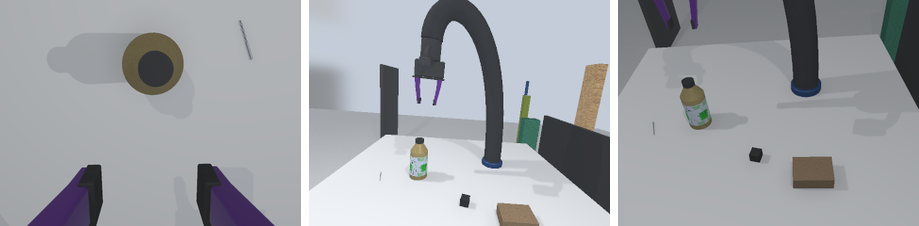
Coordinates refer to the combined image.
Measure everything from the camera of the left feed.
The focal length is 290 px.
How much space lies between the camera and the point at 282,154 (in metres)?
0.42

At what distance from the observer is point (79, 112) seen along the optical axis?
0.39 metres

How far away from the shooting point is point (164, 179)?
0.42 metres

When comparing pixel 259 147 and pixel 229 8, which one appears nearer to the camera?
pixel 229 8

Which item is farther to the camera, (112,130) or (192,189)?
(192,189)

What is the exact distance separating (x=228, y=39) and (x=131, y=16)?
128mm

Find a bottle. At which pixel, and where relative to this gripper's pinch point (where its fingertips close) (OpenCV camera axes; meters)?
[152, 63], offset (0.002, -0.076, 0.101)

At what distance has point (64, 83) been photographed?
0.38m

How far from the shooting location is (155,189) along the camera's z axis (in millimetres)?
428

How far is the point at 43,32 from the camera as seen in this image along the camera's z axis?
365 millimetres

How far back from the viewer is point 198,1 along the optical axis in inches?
14.33

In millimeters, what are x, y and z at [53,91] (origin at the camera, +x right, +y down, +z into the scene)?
(-128, -28, 384)

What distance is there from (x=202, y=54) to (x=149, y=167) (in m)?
0.17

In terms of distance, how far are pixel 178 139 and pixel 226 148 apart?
6.9 cm

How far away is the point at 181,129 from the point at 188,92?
0.173ft

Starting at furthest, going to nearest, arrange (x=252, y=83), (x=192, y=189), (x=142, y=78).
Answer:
(x=192, y=189) → (x=252, y=83) → (x=142, y=78)

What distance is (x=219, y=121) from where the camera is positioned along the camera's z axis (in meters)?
0.41

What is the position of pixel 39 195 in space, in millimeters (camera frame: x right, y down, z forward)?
(-161, 120, 422)
